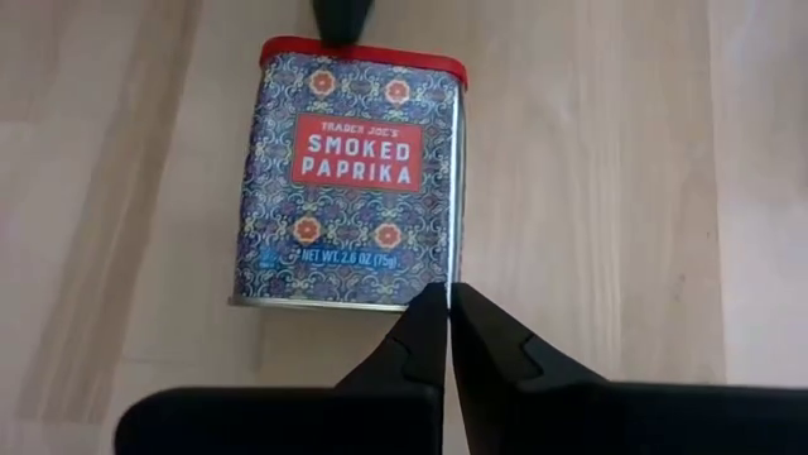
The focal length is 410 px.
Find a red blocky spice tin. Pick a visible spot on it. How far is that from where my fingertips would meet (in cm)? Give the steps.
Where the fingertips would meet: pixel (445, 299), depth ≈ 10.9 cm
Red blocky spice tin: pixel (351, 187), depth ≈ 10.8 cm
Forward = object depth - fingertip depth = 10.8 - 10.9 = -0.1 cm
Right of the fingertips ≈ -2.5 cm
Down from the fingertips ≈ -3.0 cm
Distance = √(forward² + right² + down²) = √((-0.1)² + (-2.5)² + (-3.0)²) = 3.9 cm
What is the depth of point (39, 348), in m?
0.135
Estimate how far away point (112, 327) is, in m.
0.139
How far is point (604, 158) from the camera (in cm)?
17.5
